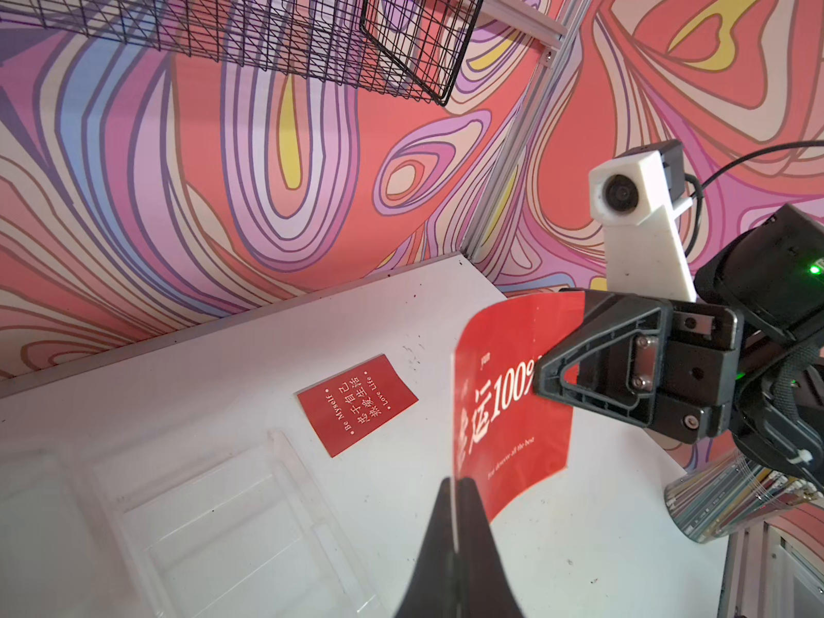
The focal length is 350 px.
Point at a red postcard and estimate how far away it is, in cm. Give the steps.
Position in the image: (362, 397)
Endpoints: (312, 427), (395, 373)
Span in pixels = √((395 - 312)² + (427 - 373)²) = 99 px
Physical span ≈ 13.9 cm
Distance = focal length · physical span / span in pixels = 350 · 13.9 / 99 = 49.1 cm
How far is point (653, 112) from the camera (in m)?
0.573
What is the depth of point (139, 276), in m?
0.414
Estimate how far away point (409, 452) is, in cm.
47.0
